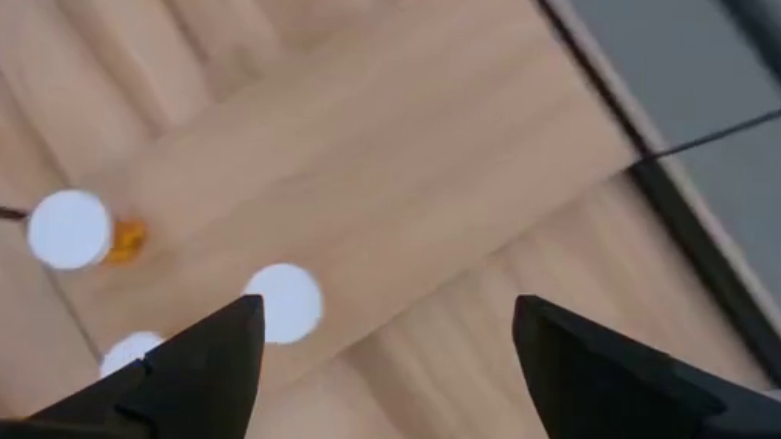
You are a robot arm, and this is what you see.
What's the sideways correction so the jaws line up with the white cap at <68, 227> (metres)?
left: 0.170 metres
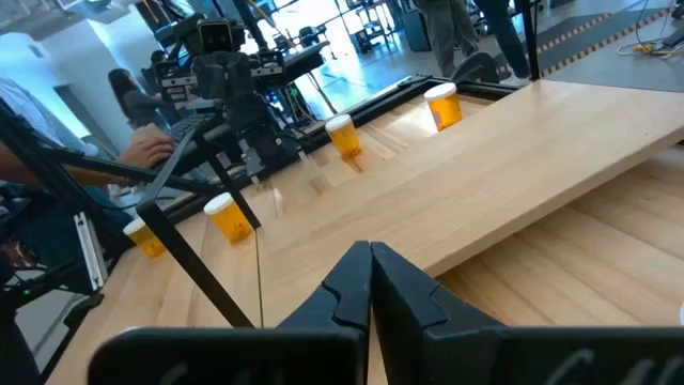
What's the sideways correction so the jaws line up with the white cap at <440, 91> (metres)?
right: 0.134 metres
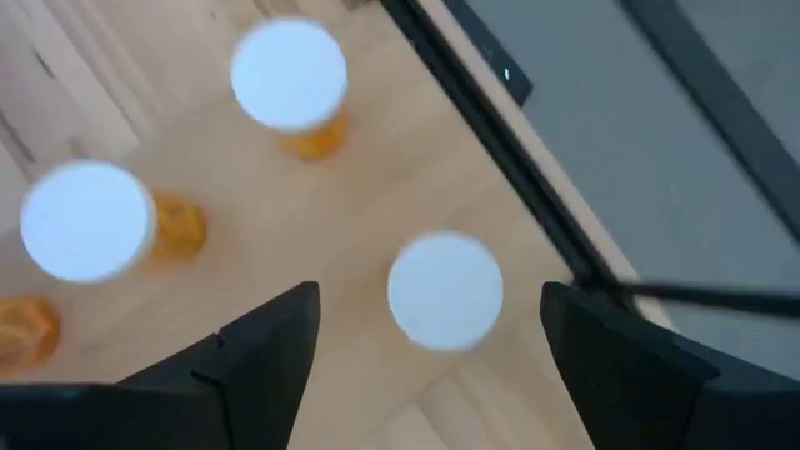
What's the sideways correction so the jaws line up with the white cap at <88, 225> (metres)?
left: 0.127 metres
